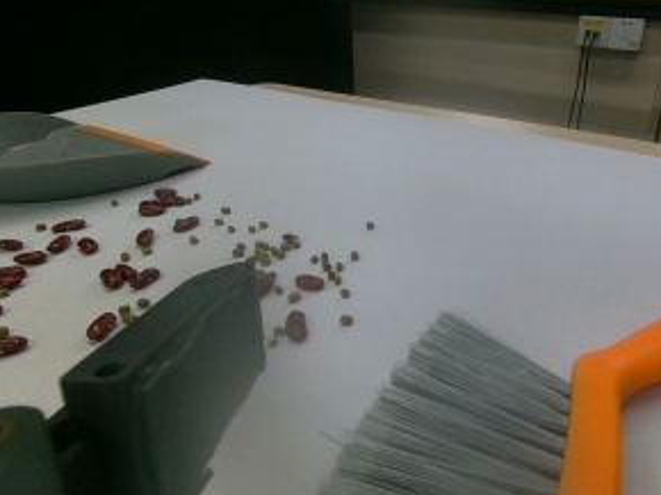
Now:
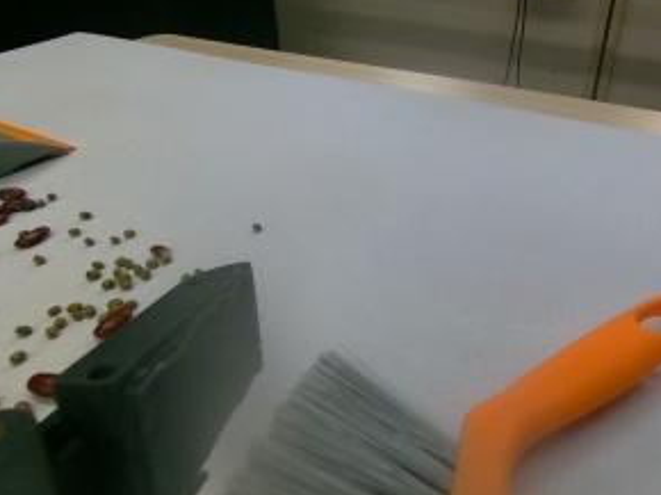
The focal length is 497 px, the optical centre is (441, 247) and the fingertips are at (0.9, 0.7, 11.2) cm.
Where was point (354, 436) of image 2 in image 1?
[480, 368]
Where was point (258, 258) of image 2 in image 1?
[373, 249]
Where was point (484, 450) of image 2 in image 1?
[596, 386]
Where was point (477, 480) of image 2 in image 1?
[592, 409]
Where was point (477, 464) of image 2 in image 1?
[590, 396]
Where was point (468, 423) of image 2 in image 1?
[579, 366]
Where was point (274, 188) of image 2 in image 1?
[380, 197]
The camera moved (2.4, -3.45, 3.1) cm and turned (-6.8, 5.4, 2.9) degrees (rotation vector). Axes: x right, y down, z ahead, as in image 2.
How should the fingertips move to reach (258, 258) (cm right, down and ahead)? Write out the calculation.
In image 1: (373, 249)
Lens distortion: small
Without the rotation = (373, 249) rotated by (6.8, -5.4, -2.9) degrees = (323, 194)
Shift in x = 323 − 258 = 65 px
Pixels from centre = 323 − 441 = -118 px
Depth = (focal length × move right − pixels from centre × move ahead) / shift = (497 × 2.4 − (-118) × 3.1) / 65 = (1192.8 − (-365.8)) / 65 = 1558.6 / 65 = 24.0 cm
Right of the camera = (x − centre x) × depth / focal length = (258 − 441) × 24.0 / 497 = -8.8 cm
Down from the camera = (y − centre y) × depth / focal length = (258 − 247) × 24.0 / 497 = 0.5 cm
Offset = (right, down, depth) − fingertips = (-8.8, 0.5, 24.0) − (0.9, 0.7, 11.2) = (-9.7, -0.2, 12.8) cm
Would closing now pinch that exact spot? no
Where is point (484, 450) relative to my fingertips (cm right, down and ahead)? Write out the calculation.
In image 1: (596, 386)
Lens distortion: small
Without the rotation = (596, 386) rotated by (6.8, -5.4, -2.9) degrees = (548, 315)
Shift in y = 315 − 450 = -135 px
Pixels from centre = 315 − 247 = 68 px
Depth = (focal length × move down − pixels from centre × move ahead) / shift = (497 × (-3.45) − 68 × 3.1) / (-135) = (-1714.65 − 210.8) / (-135) = -1925.45 / (-135) = 14.3 cm
Right of the camera = (x − centre x) × depth / focal length = (484 − 441) × 14.3 / 497 = 1.2 cm
Down from the camera = (y − centre y) × depth / focal length = (450 − 247) × 14.3 / 497 = 5.8 cm
Offset = (right, down, depth) − fingertips = (1.2, 5.8, 14.3) − (0.9, 0.7, 11.2) = (0.3, 5.1, 3.1) cm
Would closing now pinch that exact spot? no
